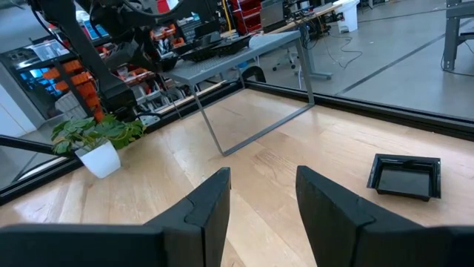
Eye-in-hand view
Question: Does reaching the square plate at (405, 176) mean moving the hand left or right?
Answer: right

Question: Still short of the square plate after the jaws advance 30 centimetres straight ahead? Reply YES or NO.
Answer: NO

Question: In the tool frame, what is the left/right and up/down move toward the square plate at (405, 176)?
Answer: 17.6 centimetres right, then 8.2 centimetres down

